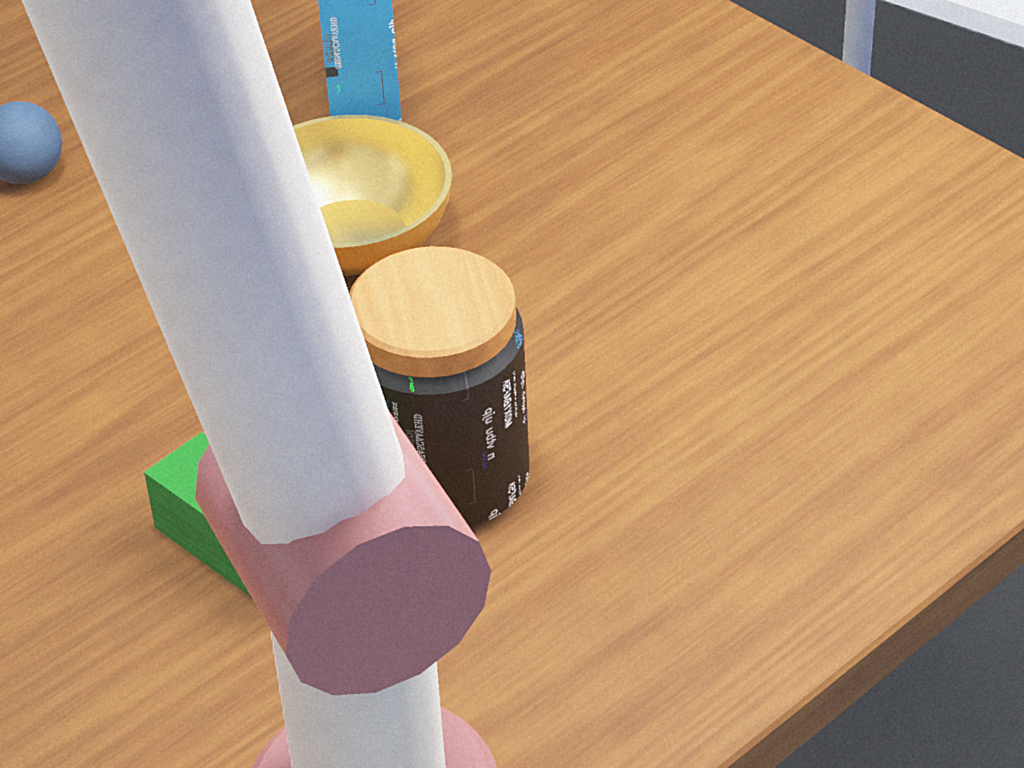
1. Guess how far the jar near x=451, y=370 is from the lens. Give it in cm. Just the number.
100
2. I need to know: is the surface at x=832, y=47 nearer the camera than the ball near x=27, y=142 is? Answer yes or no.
No
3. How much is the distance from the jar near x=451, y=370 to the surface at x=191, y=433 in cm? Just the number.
17
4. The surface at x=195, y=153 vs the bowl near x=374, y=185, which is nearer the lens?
surface at x=195, y=153
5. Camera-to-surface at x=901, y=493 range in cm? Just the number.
107
